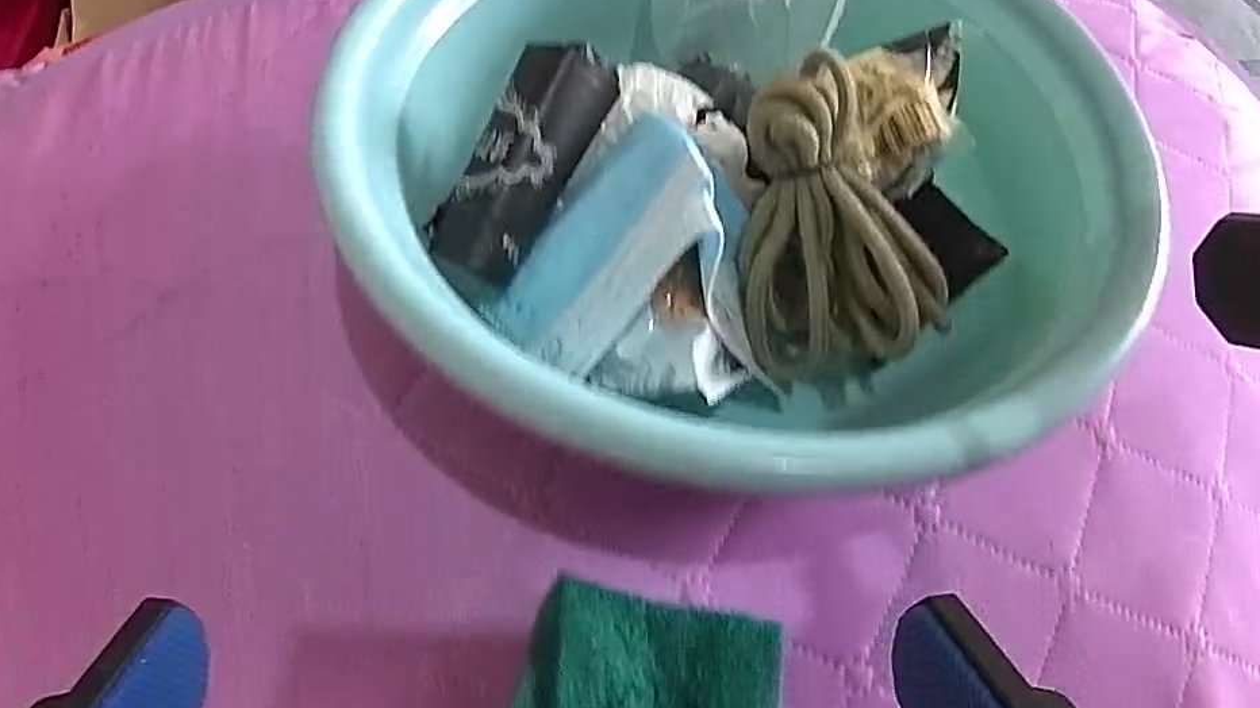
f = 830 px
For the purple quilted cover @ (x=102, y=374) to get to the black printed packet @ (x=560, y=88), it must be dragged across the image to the right.
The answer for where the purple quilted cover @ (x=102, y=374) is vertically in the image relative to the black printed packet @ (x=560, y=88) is down.
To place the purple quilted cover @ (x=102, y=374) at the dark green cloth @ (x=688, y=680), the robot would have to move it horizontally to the right in the image.
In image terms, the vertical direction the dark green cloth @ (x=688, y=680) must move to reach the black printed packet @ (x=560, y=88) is up.
